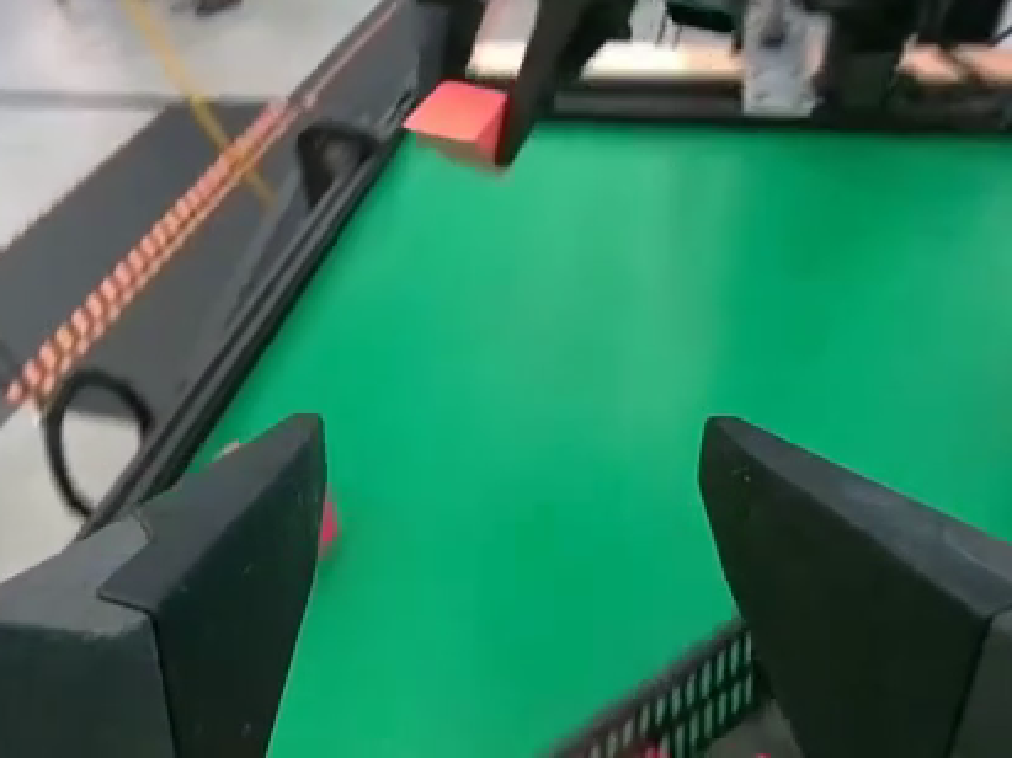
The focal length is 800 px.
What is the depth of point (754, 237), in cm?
53.1
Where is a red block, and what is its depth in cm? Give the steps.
Location: (454, 119)
Edge pixels: (413, 109), (499, 131)
Size in the image = √((499 − 413)² + (131 − 109)²) = 89 px
Real size ≈ 3.8 cm
Distance = focal length × real size / size in the image = 800 × 3.8 / 89 = 34.2 cm
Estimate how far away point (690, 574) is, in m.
0.349
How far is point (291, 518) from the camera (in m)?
0.089
